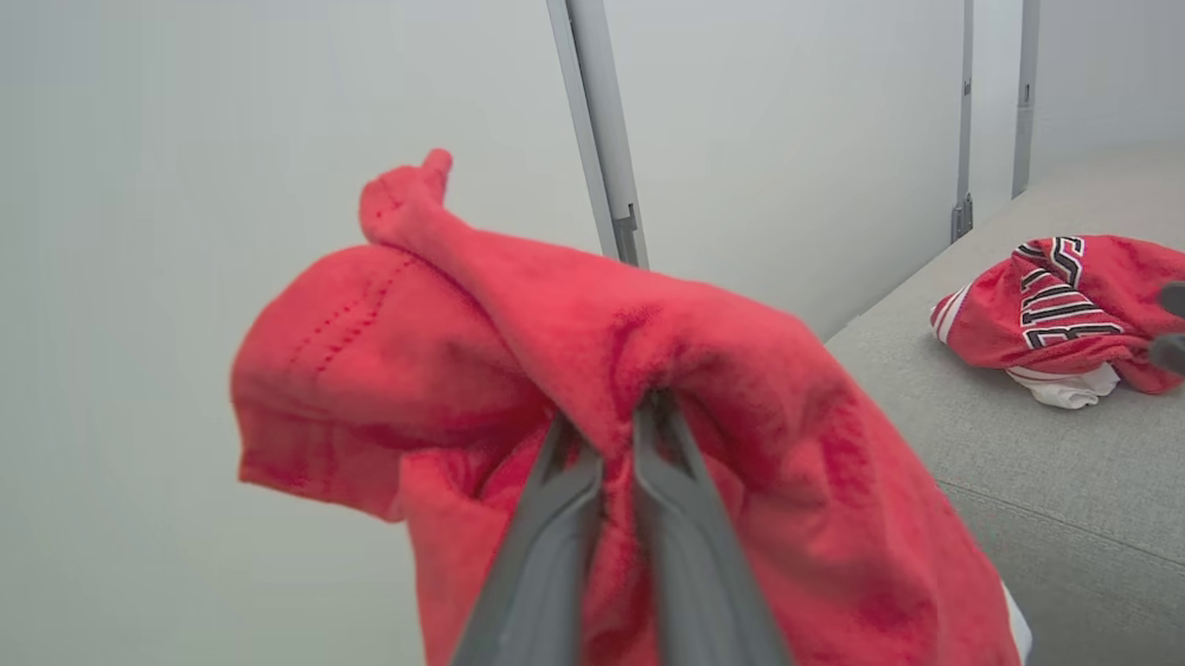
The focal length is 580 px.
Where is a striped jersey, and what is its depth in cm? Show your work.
Pixel: (1059, 301)
Edges: (1073, 410), (1111, 235)
Span in pixels = √((1111 − 1073)² + (410 − 235)²) = 179 px
Actual span ≈ 13.5 cm
Depth = focal length × actual span ÷ span in pixels = 580 × 13.5 ÷ 179 = 43.7 cm
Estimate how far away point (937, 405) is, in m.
0.479
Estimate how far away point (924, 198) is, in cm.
132.3
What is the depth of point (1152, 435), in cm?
38.7
